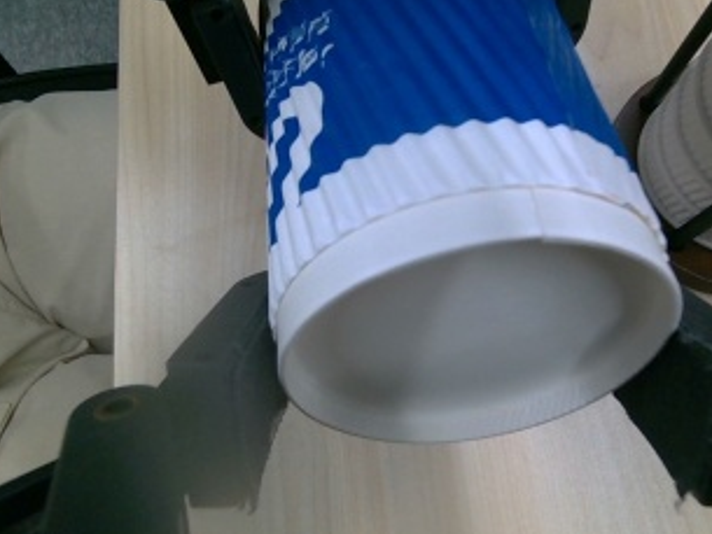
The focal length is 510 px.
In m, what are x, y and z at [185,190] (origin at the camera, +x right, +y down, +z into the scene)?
(-0.079, -0.036, 0.245)

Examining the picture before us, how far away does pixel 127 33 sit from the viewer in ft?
0.907

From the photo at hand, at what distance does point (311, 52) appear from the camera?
0.244 ft

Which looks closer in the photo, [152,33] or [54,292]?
[152,33]

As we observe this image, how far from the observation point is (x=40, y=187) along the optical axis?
355mm

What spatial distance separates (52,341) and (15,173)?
0.374ft

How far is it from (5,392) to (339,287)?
339mm

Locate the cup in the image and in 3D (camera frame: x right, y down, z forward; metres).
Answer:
(458, 225), at (0.011, -0.005, 0.055)

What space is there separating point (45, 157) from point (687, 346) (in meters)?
0.393

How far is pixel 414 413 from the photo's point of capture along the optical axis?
88mm

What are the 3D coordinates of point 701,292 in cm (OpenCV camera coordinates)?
(14.4, 1.1, 19.7)

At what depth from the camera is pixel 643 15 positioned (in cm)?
23.8

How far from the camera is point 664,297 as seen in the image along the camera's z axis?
65 millimetres

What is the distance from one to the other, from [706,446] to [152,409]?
7.6 cm

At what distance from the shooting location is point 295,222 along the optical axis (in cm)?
6.8

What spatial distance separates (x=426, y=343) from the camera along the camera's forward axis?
3.01 inches

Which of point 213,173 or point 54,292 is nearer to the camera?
point 213,173
